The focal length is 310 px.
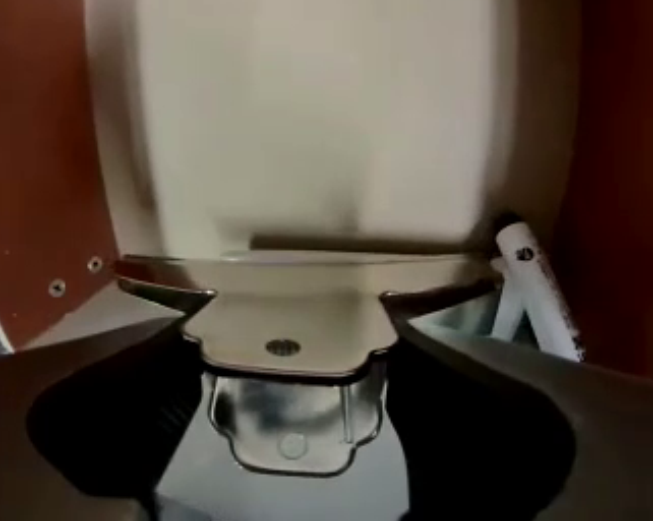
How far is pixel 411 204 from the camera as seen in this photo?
14.0 centimetres

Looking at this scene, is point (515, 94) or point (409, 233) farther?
point (409, 233)

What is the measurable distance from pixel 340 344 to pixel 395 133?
0.297 ft

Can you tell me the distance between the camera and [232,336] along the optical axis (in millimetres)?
82

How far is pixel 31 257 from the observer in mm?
125

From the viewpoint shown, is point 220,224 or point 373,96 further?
point 220,224

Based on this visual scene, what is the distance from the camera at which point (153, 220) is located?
172mm

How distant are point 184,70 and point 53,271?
5.40 inches

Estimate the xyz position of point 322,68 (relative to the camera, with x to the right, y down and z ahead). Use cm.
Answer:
(0.0, -8.0, 11.3)

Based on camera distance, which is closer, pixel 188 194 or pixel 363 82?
pixel 363 82

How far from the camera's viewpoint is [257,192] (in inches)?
5.89

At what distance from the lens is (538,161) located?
12.0cm

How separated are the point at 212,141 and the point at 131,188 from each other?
0.069 metres

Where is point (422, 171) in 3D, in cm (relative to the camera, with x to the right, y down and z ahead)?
(4.3, -3.8, 13.1)

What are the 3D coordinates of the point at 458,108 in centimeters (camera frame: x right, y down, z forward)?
(5.7, -6.0, 11.4)

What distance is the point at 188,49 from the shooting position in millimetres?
115

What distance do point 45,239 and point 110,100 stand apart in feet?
0.289

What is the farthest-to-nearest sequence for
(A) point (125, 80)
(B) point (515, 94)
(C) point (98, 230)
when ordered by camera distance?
1. (C) point (98, 230)
2. (A) point (125, 80)
3. (B) point (515, 94)

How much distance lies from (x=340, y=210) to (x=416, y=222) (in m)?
0.036

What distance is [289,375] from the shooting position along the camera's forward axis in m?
0.072

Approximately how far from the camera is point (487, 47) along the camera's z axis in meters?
0.098

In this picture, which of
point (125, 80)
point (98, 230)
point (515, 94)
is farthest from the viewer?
point (98, 230)

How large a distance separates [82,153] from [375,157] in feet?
0.550
